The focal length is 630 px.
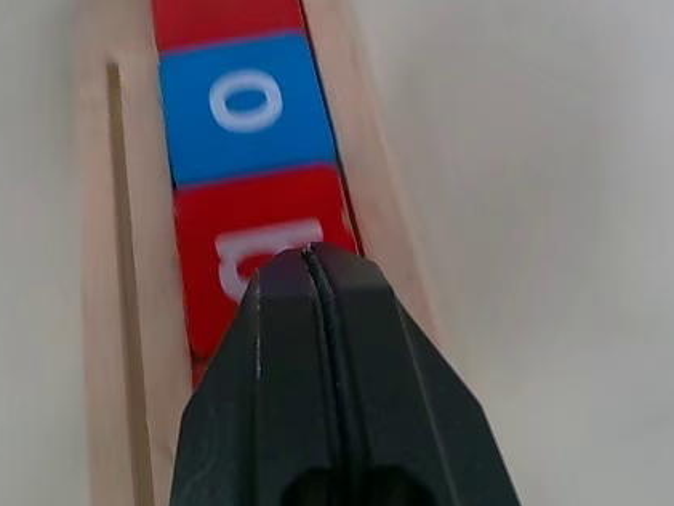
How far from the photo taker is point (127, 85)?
4.88 inches

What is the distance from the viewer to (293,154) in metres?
0.114

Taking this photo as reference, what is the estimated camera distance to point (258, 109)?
117mm

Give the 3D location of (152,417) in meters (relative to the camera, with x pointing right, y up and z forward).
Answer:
(-0.029, -0.026, 0.100)

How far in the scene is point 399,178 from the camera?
0.398 feet

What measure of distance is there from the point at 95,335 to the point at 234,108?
0.048m

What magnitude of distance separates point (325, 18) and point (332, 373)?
0.294 feet

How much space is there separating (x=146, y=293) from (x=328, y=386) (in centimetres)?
5.5

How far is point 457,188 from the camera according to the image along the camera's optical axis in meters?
0.129

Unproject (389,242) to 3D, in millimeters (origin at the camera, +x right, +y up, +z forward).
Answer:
(9, 2, 113)

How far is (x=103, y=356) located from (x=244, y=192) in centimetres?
3.7

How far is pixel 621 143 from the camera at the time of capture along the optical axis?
13.4 centimetres

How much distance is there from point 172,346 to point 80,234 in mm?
34

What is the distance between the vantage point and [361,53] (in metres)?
0.133

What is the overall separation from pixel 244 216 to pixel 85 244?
3.1 cm

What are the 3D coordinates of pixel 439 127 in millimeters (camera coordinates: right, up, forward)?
(21, 27, 134)

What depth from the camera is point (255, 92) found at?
0.118m

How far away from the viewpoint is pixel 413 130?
0.134m
